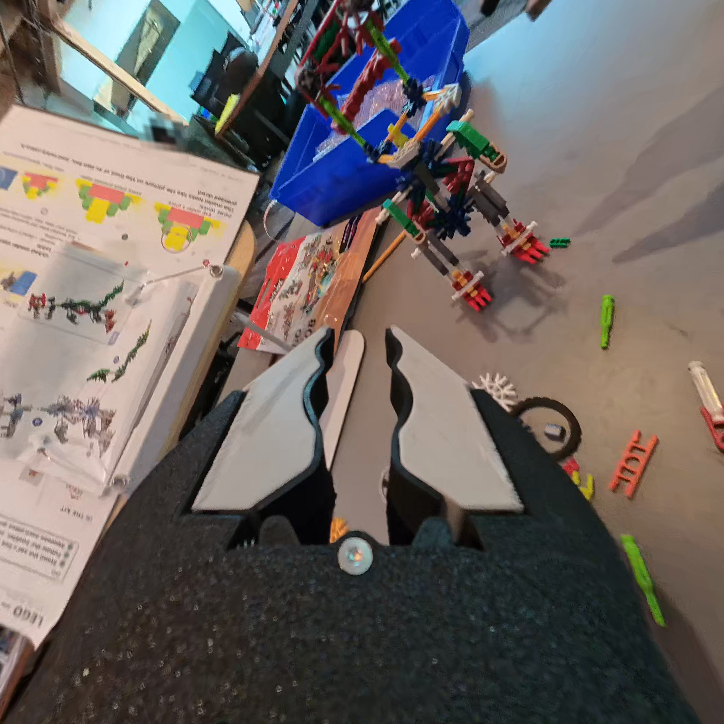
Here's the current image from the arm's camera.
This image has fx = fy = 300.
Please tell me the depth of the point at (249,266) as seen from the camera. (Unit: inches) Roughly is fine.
About 12 in.
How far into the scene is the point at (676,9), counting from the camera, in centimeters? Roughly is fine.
The camera is 25 cm from the point at (676,9).
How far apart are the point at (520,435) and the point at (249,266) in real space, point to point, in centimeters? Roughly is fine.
roughly 29 cm
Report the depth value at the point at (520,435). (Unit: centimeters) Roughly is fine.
Estimated at 8 cm.
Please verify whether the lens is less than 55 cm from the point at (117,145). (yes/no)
Yes
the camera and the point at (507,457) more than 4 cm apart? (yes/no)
Yes
